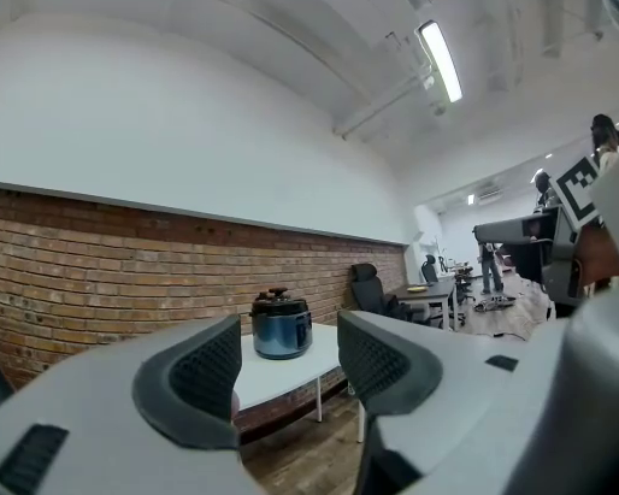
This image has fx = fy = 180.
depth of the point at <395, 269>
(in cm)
~278 centimeters
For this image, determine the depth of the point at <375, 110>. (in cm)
~175 centimeters
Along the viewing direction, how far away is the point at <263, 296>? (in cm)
~81 centimeters
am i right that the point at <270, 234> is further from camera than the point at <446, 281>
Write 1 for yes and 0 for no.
0
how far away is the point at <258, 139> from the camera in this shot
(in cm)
~117 centimeters
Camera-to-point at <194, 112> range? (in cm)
~83 centimeters
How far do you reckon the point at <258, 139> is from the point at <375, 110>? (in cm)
~153 centimeters
